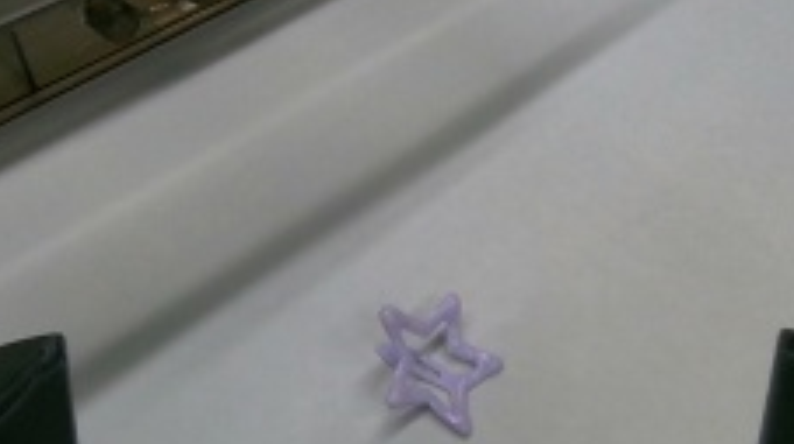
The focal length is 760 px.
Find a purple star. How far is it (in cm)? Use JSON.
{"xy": [431, 386], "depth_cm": 15.8}
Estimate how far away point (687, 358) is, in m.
0.16
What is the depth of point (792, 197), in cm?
18.9
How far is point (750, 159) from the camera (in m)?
0.20
